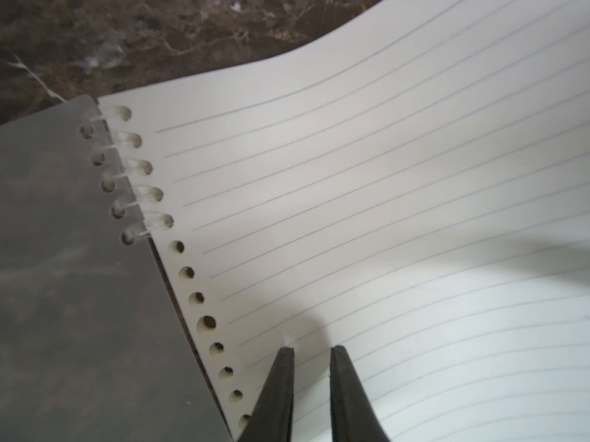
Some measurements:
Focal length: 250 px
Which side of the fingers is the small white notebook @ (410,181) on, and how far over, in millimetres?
right: 40 millimeters
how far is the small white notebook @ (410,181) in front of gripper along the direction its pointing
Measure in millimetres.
32 millimeters
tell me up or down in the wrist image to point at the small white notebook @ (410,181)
up
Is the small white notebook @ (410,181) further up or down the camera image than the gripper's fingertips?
up
